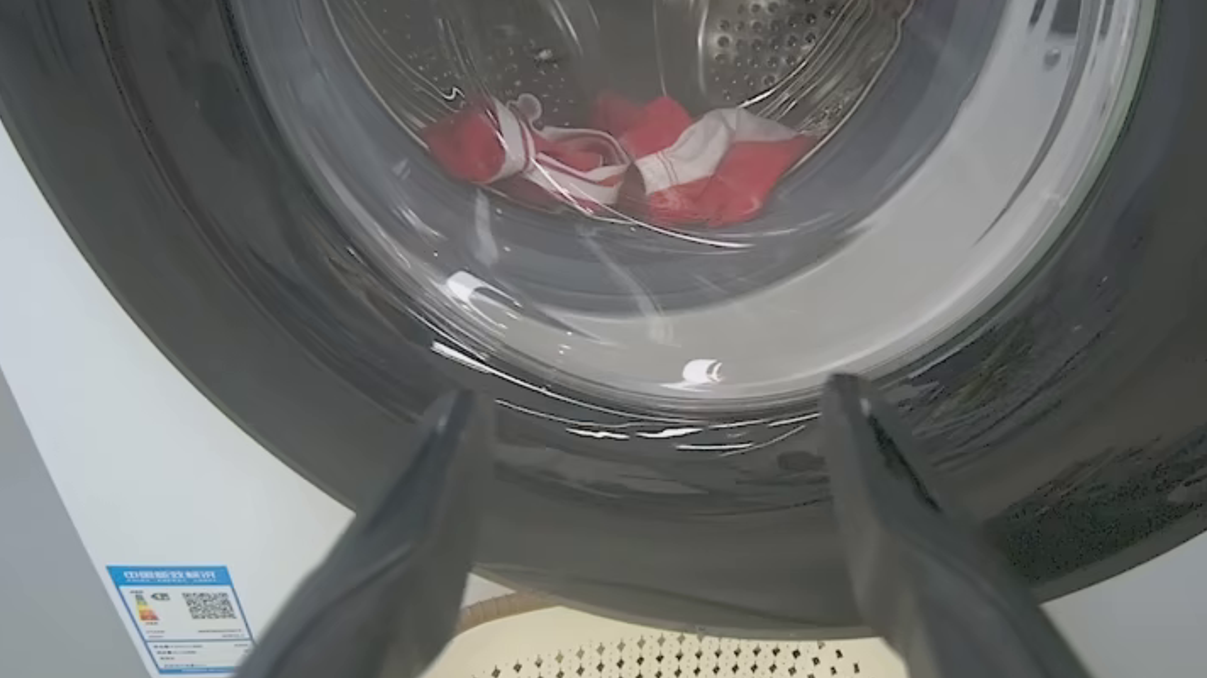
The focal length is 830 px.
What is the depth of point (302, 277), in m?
0.333
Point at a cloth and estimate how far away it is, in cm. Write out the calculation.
Position in the image: (685, 168)
Opposite edges: (434, 124), (779, 179)
Apparent size = sqrt((779 - 434)^2 + (179 - 124)^2) = 349 px
Physical size: about 17.4 cm
Depth = focal length * physical size / apparent size = 830 * 17.4 / 349 = 41.4 cm
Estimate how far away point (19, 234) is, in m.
0.334
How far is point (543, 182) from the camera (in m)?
0.427
